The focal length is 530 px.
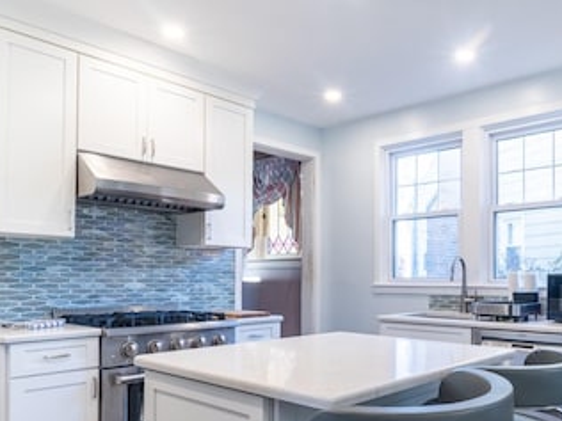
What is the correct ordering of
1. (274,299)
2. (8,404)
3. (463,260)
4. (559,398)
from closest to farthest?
(559,398) < (8,404) < (463,260) < (274,299)

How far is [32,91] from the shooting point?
328 cm

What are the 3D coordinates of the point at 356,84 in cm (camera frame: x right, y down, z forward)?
(59, -92, 406)

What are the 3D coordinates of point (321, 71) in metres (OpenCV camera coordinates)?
(0.31, -0.95, 3.86)

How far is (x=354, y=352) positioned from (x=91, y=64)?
2512mm

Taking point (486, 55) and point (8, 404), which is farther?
point (486, 55)

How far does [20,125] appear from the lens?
323 cm

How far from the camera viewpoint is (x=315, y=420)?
1092 millimetres

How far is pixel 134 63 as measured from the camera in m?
3.67

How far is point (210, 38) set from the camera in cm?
349

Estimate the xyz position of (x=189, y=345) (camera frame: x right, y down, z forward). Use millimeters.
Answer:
(-522, 814, 3219)

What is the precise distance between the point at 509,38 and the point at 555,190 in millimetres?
1122

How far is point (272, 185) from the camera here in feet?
19.2

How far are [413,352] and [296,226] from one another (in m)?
3.70

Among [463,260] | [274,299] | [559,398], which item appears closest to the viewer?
[559,398]

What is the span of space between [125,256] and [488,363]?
2717mm

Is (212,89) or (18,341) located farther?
(212,89)

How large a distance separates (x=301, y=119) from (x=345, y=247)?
1221 millimetres

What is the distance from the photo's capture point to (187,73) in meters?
3.89

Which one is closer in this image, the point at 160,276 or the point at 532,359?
the point at 532,359

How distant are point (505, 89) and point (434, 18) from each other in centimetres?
115

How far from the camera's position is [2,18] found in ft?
10.5

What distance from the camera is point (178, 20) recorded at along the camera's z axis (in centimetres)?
330
